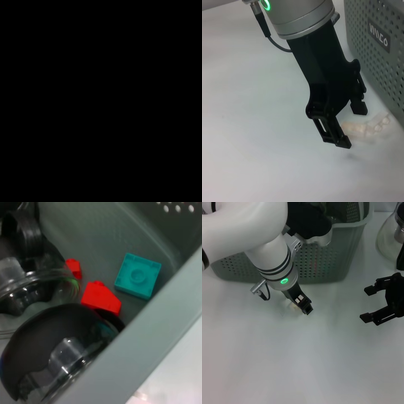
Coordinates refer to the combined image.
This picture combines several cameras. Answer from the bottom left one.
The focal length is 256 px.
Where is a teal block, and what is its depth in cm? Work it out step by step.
Position in the image: (138, 275)
Opposite edges: (119, 270), (155, 282)
Size in pixels = √((155 - 119)² + (282 - 270)²) = 38 px
Physical size ≈ 3.2 cm
Depth = focal length · physical size / size in pixels = 256 · 3.2 / 38 = 21.6 cm
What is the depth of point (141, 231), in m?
0.240
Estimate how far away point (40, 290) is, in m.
0.205
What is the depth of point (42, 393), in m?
0.133
